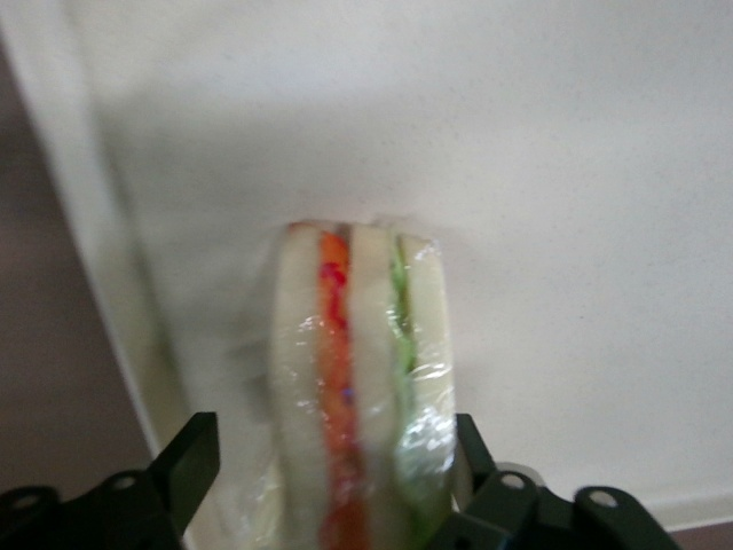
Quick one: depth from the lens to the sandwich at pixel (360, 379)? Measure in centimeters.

around 11.6 cm

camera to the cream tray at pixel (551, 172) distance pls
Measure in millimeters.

around 144 mm

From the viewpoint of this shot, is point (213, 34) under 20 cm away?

yes

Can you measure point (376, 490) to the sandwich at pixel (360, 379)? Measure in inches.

around 1.1 in

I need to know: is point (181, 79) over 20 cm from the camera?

no

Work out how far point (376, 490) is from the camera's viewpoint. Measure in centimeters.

around 11.2 cm

